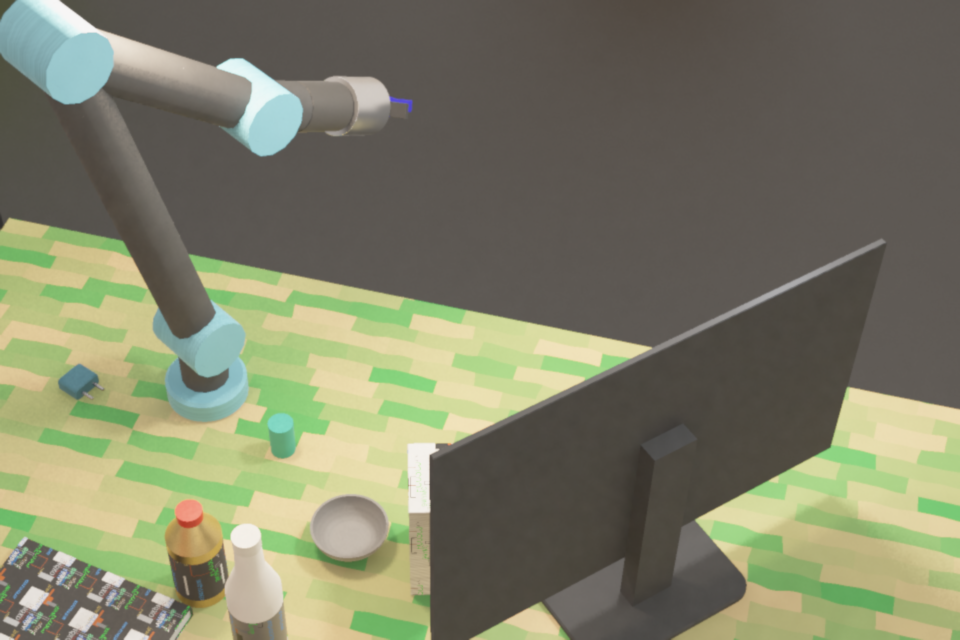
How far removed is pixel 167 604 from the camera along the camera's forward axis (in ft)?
6.174

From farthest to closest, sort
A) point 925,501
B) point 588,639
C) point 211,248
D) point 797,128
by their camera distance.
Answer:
point 797,128, point 211,248, point 925,501, point 588,639

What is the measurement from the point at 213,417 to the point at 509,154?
1472 mm

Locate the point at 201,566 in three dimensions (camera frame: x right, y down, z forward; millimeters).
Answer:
(-310, 275, 1843)

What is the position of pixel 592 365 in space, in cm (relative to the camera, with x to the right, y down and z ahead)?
(14.7, 6.0, 216.6)

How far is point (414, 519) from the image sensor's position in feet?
5.938

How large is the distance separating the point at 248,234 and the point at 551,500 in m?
1.675

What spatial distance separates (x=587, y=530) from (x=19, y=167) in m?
1.979

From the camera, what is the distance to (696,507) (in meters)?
1.887

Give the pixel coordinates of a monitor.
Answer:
[643,469]

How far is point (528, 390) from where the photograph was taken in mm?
2135

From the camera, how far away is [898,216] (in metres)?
3.312

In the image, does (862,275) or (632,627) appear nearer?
(862,275)

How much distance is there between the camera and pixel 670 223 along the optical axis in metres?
3.286

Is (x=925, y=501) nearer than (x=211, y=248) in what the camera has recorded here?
Yes

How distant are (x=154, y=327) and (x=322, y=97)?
0.364 metres

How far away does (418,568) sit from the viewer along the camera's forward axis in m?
1.878

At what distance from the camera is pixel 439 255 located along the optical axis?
3213mm
